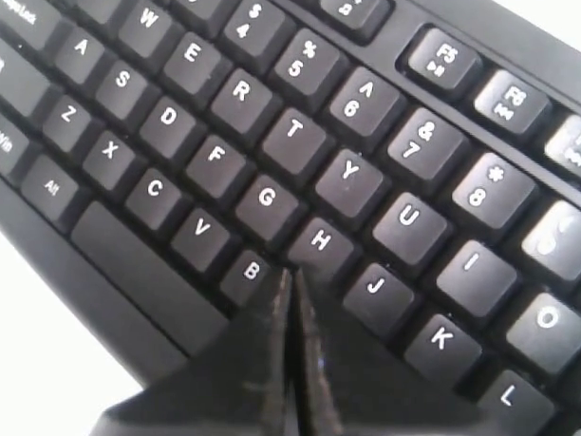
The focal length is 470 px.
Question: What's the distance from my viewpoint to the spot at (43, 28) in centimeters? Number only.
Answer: 14.9

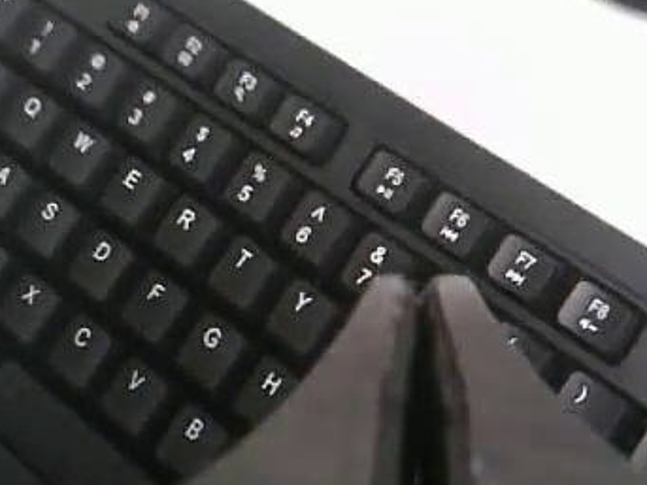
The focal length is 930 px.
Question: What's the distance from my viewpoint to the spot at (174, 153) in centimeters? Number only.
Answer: 24.7

